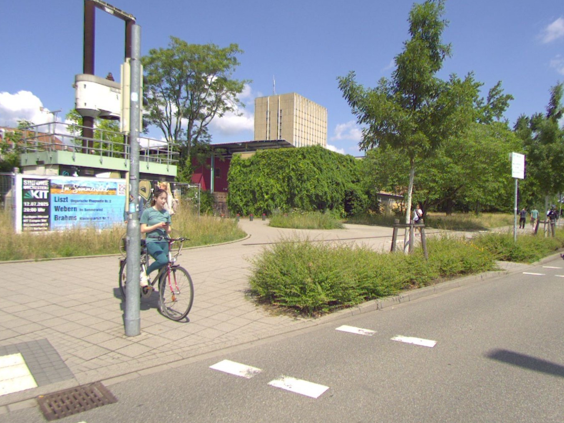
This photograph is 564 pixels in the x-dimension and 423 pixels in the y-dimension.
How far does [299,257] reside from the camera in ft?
21.2

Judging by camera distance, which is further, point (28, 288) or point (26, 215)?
point (26, 215)

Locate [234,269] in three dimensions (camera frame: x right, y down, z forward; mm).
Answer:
(-1041, 1214, 8997)

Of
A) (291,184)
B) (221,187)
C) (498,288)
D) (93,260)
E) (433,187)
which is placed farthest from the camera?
(221,187)

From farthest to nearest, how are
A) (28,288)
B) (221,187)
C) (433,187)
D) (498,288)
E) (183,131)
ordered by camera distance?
(221,187) > (183,131) > (433,187) > (498,288) > (28,288)

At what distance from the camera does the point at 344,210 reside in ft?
119

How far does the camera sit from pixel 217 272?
8.53m

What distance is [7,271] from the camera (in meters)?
7.77

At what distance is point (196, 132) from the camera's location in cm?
4526

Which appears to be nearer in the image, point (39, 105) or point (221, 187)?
point (39, 105)

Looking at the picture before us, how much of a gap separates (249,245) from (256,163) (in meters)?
23.5

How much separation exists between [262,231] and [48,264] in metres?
11.2

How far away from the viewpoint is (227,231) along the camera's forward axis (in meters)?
15.6

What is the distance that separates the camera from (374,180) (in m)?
28.4

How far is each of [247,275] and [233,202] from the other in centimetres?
2814

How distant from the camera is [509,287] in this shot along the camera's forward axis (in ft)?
27.5

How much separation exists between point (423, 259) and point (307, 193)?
24.7 metres

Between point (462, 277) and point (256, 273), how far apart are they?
4.69 m

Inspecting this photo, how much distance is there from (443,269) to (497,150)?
63.4 ft

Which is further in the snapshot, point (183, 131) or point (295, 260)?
point (183, 131)

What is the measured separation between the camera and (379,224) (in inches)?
1140

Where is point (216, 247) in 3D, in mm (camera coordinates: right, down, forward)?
(-1960, 1032, 12382)

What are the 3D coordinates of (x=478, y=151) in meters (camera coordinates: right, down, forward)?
(12.86, -3.78, 27.23)
